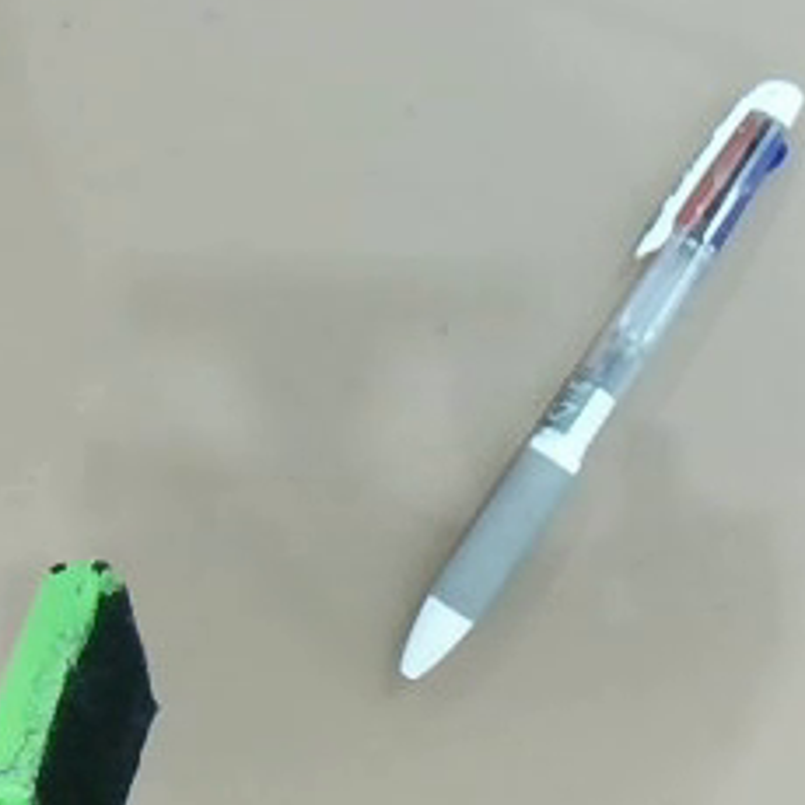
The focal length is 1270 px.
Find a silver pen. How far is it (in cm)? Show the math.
Position in the image: (698, 218)
Edges: (405, 677), (787, 82)
Apparent size = √((787 − 405)² + (677 − 82)²) = 707 px
Real size ≈ 14.2 cm
Distance = focal length × real size ÷ apparent size = 1270 × 14.2 ÷ 707 = 25.5 cm
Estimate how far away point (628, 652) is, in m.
0.247
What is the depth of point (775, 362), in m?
0.257
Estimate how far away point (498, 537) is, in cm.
23.8
